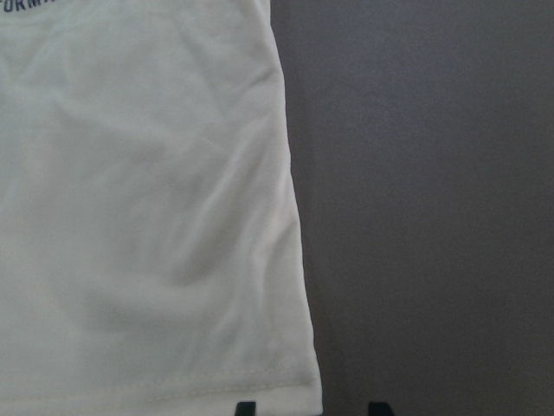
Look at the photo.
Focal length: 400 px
1. is the surface at (x=34, y=302) behind the surface at (x=131, y=128) depth-wise
Yes or no?
No
2. the surface at (x=294, y=29) further from lens than the surface at (x=373, y=289)
Yes or no?
Yes
3. Measure how far the surface at (x=294, y=29) and the surface at (x=131, y=128) are from each other.
10.2 cm
4. Do you think the surface at (x=189, y=76) or the surface at (x=126, y=246) is closer to the camera?
The surface at (x=126, y=246)
5. Depth reading at the surface at (x=74, y=121)?
20.3 cm
6. Could you work out the distance between the surface at (x=74, y=121) and the surface at (x=189, y=76)?
6.2 cm
